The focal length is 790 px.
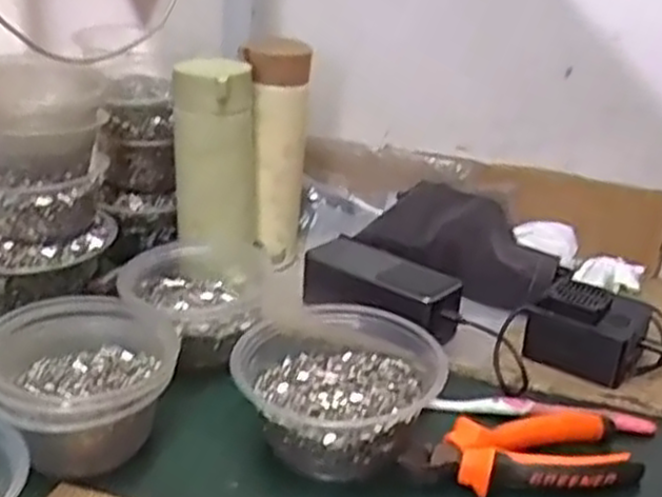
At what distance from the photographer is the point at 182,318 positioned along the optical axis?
56.6cm

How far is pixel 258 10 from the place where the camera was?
0.71 m

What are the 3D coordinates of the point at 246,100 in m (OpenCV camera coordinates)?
(-0.067, -0.118, 0.627)

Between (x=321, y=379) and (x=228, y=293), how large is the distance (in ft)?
0.49

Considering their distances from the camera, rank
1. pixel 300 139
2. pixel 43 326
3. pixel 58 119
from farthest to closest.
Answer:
pixel 300 139 → pixel 58 119 → pixel 43 326

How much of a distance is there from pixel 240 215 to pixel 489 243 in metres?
0.22

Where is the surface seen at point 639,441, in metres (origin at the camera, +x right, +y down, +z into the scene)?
(0.210, 0.132, 0.538)

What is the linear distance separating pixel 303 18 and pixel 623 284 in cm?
51.9

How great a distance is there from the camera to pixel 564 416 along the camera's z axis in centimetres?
53.4

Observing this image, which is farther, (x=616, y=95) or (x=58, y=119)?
(x=616, y=95)

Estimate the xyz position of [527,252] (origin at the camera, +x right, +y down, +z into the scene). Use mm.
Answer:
(172, 3, 688)

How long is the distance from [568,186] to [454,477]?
0.37 metres

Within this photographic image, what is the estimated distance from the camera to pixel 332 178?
2.767ft

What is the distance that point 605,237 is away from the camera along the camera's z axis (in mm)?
780

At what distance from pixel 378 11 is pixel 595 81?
11.59 inches

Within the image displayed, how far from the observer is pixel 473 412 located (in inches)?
21.99

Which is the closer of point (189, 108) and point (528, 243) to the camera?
point (189, 108)

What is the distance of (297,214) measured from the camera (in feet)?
2.49

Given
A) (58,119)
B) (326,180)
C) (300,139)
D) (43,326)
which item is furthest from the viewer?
(326,180)

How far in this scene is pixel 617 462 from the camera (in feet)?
1.60

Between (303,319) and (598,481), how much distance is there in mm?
258

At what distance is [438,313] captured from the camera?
0.60 m

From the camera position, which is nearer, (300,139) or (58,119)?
(58,119)
